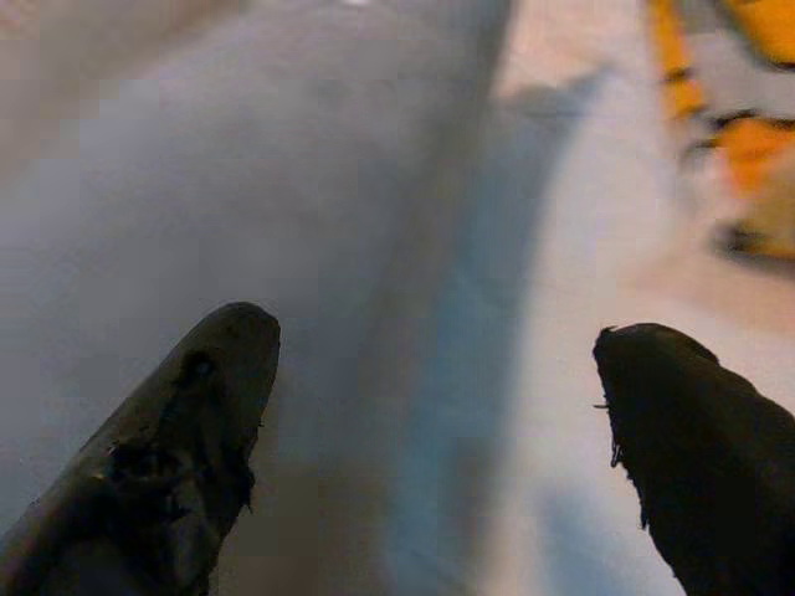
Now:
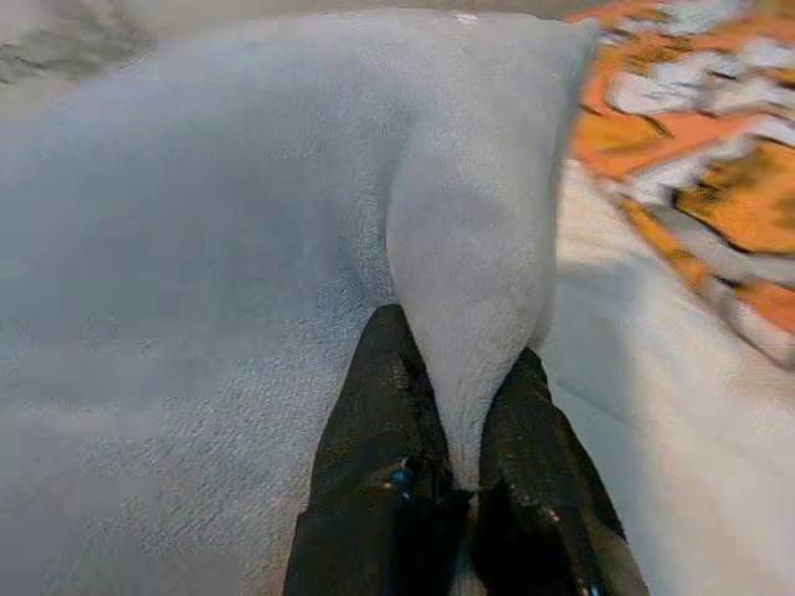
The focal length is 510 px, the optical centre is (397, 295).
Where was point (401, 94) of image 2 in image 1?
out of view
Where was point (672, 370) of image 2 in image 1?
[573, 220]
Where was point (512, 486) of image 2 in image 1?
on the gripper
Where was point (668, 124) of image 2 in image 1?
out of view
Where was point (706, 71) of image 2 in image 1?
out of view
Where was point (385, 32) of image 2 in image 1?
out of view
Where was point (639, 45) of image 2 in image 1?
out of view
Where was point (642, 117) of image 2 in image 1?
out of view
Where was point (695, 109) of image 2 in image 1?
out of view
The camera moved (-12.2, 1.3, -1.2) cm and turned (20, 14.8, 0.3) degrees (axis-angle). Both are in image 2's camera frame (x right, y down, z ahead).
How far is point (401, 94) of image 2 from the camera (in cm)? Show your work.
In image 1: out of view, so can't triangulate
Depth by eye ≈ 11.2 cm
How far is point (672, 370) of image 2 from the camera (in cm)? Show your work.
In image 1: (573, 220)
Lens distortion: small
Corrected for the turn = (573, 220) rotated by (-20, -14.8, -0.3) degrees = (435, 400)
Parallax in x = 435 - 672 = -237 px
Pixels from centre = 435 - 397 = 38 px
Depth = (focal length · move right - pixels from centre · move ahead) / parallax = (510 · (-12.2) - 38 · (-1.2)) / (-237) = (-6222 - (-45.6)) / (-237) = -6176.4 / (-237) = 26.1 cm
